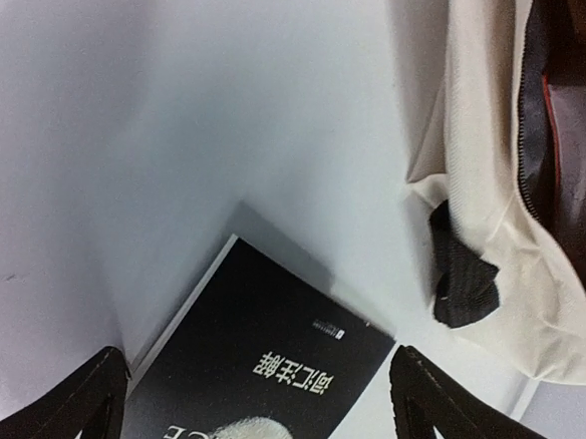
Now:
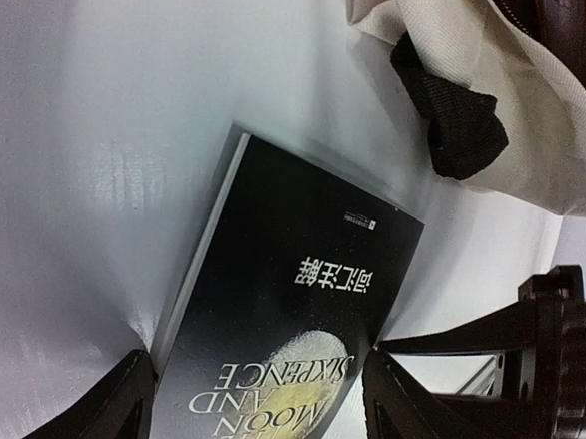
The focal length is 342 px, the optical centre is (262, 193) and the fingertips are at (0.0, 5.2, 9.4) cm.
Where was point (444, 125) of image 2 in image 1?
[452, 280]
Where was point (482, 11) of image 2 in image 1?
[508, 198]
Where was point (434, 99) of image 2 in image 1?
[452, 259]
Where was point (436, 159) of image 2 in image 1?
[438, 306]
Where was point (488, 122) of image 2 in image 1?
[487, 286]
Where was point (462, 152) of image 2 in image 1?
[459, 305]
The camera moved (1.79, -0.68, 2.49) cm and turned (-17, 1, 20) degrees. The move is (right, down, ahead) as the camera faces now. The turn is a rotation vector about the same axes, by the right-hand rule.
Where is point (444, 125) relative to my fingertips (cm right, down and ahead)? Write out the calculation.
In image 1: (452, 280)
Lens distortion: too large to triangulate
Depth by eye ~ 10.6 cm
Right of the camera ~ 6.3 cm
Down from the camera ~ -2.3 cm
Offset = (right, down, depth) - fingertips = (6.3, -2.3, 10.6) - (0.0, 5.2, 9.4) = (6.3, -7.5, 1.2) cm
Would the fingertips close on that exact spot? no
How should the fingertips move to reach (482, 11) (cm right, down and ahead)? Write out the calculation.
In image 1: (508, 198)
Lens distortion: too large to triangulate
Depth by eye ~ 8.8 cm
Right of the camera ~ 7.4 cm
Down from the camera ~ -6.1 cm
Offset = (right, down, depth) - fingertips = (7.4, -6.1, 8.8) - (0.0, 5.2, 9.4) = (7.4, -11.3, -0.6) cm
Would the fingertips close on that exact spot? no
